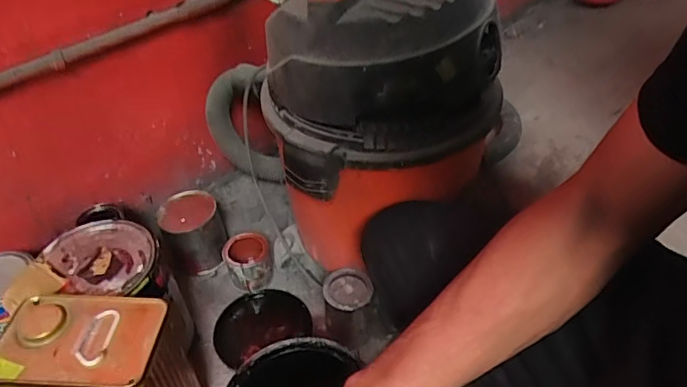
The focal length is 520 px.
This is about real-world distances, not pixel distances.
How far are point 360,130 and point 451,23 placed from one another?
0.15m

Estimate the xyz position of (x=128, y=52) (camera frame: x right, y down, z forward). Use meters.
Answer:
(-0.314, -0.206, 0.759)

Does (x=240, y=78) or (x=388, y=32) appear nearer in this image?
(x=388, y=32)

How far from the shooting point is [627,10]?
1.21 meters

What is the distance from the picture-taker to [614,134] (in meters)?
0.35

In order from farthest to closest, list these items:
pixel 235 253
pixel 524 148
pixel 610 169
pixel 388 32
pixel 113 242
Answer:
1. pixel 524 148
2. pixel 235 253
3. pixel 113 242
4. pixel 388 32
5. pixel 610 169

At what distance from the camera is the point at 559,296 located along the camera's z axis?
1.233 ft

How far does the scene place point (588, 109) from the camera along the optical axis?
42.21 inches

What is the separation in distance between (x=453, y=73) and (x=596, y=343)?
29.2 cm

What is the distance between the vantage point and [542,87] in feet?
3.62

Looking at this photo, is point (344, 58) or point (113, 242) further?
point (113, 242)

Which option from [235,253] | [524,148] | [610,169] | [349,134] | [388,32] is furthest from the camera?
[524,148]

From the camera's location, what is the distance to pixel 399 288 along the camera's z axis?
1.856 feet

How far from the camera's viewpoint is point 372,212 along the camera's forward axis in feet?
2.17

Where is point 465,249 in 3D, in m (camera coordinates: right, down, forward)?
(0.128, 0.058, 0.547)

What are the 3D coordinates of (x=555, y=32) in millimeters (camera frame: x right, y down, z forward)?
(486, -368, 1193)

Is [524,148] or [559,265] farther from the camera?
[524,148]

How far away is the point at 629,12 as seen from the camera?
120.9 cm

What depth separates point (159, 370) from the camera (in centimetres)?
54.6

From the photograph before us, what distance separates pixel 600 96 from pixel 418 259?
2.514 ft

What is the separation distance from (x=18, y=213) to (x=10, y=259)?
0.08 metres

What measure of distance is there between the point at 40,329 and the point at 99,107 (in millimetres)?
362

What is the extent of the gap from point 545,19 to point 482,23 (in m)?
0.78
